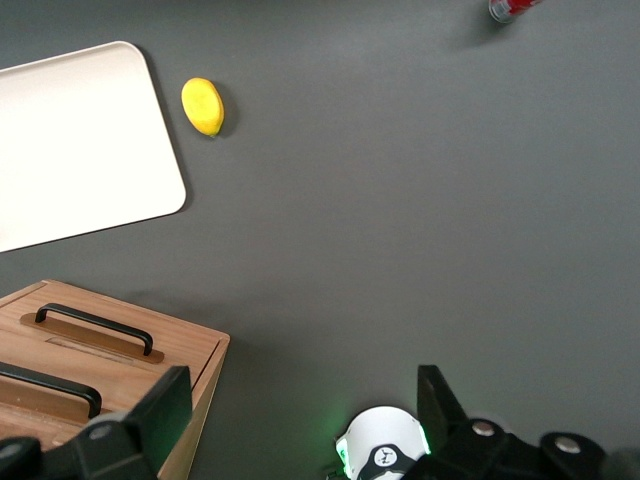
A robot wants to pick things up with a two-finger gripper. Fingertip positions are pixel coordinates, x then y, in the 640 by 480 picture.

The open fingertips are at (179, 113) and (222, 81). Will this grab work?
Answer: Yes

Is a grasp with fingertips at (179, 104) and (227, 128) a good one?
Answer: Yes

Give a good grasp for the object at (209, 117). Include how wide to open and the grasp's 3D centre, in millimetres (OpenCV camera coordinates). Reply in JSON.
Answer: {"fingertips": [[185, 117], [228, 98]], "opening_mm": 74, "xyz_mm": [-185, -208, 602]}

